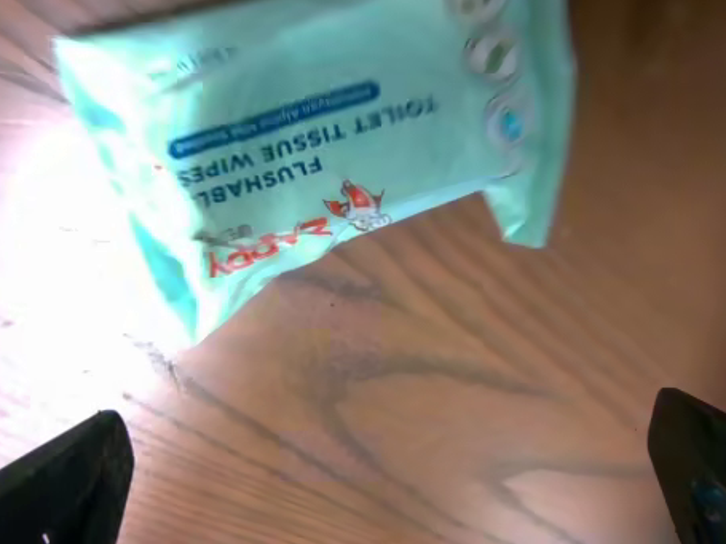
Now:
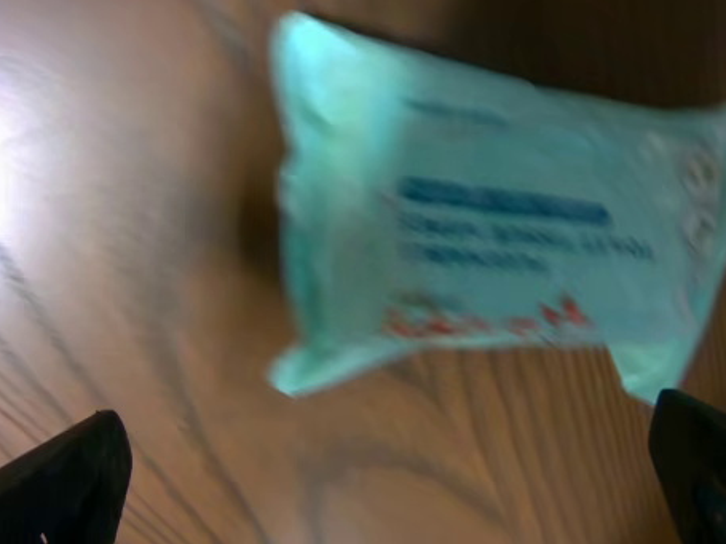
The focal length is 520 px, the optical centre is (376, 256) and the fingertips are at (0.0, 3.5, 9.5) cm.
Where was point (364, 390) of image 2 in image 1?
[323, 317]
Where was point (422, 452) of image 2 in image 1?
[410, 353]
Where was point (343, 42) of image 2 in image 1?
[91, 45]
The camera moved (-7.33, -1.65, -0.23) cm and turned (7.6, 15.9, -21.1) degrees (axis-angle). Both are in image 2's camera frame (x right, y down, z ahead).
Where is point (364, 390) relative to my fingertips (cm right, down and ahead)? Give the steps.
Same point in image 1: (323, 317)
Lens distortion: small
With the camera's turn undone = (323, 317) rotated by (-7.6, -15.9, 21.1) degrees = (135, 341)
Disparity in x = 135 - 364 = -229 px
Pixels from centre = 135 - 376 = -241 px
Depth = (focal length * move right - pixels from centre * move ahead) / disparity = (520 * (-7.33) - (-241) * (-0.23)) / (-229) = (-3811.6 - 55.43) / (-229) = -3867.03 / (-229) = 16.9 cm
Right of the camera = (x - centre x) * depth / focal length = (364 - 376) * 16.9 / 520 = -0.4 cm
Down from the camera = (y - centre y) * depth / focal length = (390 - 256) * 16.9 / 520 = 4.4 cm
From the fingertips = (right, down, depth) - fingertips = (-0.4, 4.4, 16.9) - (0.0, 3.5, 9.5) = (-0.4, 0.9, 7.4) cm
Between the fingers? no
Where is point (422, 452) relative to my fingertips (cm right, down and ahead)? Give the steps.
Same point in image 1: (410, 353)
Lens distortion: small
With the camera's turn undone = (410, 353) rotated by (-7.6, -15.9, 21.1) degrees = (212, 408)
Disparity in x = 212 - 422 = -210 px
Pixels from centre = 212 - 376 = -164 px
Depth = (focal length * move right - pixels from centre * move ahead) / disparity = (520 * (-7.33) - (-164) * (-0.23)) / (-210) = (-3811.6 - 37.72) / (-210) = -3849.32 / (-210) = 18.3 cm
Right of the camera = (x - centre x) * depth / focal length = (422 - 376) * 18.3 / 520 = 1.6 cm
Down from the camera = (y - centre y) * depth / focal length = (452 - 256) * 18.3 / 520 = 6.9 cm
From the fingertips = (right, down, depth) - fingertips = (1.6, 6.9, 18.3) - (0.0, 3.5, 9.5) = (1.6, 3.4, 8.8) cm
Between the fingers? no
